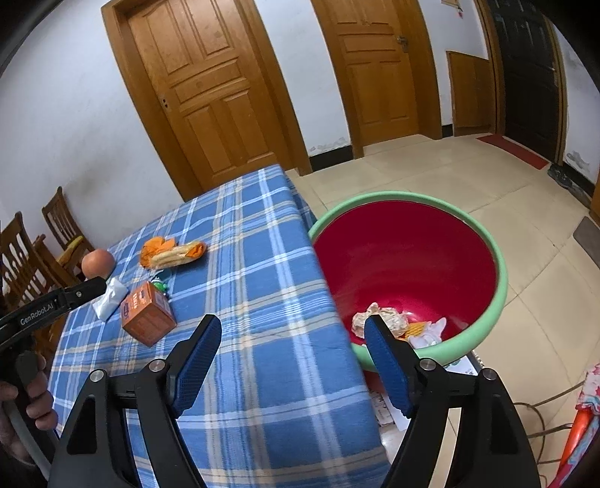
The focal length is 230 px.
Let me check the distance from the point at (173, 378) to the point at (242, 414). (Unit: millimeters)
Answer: 104
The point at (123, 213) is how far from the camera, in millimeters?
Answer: 1441
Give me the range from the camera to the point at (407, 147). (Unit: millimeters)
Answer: 1614
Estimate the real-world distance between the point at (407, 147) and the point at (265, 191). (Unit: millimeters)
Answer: 1783
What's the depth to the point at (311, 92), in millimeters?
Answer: 1256
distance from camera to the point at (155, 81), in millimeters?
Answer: 1079
